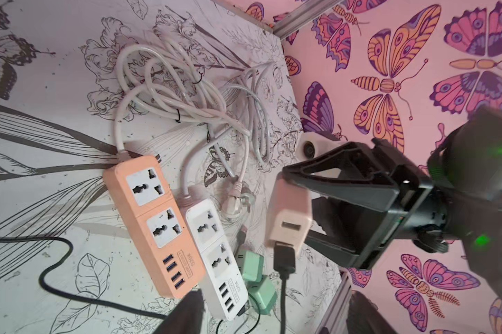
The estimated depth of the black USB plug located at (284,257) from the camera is 15 centimetres.
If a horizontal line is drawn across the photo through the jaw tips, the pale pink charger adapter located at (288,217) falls above it.
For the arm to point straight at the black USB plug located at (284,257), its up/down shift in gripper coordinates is 3 centimetres down.
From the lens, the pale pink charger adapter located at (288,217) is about 15 centimetres away.
